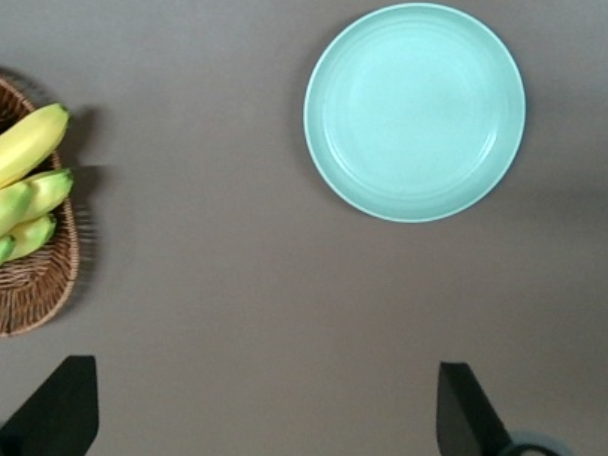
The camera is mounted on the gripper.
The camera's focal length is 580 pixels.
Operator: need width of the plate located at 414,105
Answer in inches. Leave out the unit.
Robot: 7.8
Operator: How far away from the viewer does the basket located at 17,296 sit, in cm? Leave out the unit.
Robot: 60.4
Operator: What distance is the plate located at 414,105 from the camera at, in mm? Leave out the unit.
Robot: 541
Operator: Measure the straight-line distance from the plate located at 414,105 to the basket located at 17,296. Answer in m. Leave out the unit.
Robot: 0.452
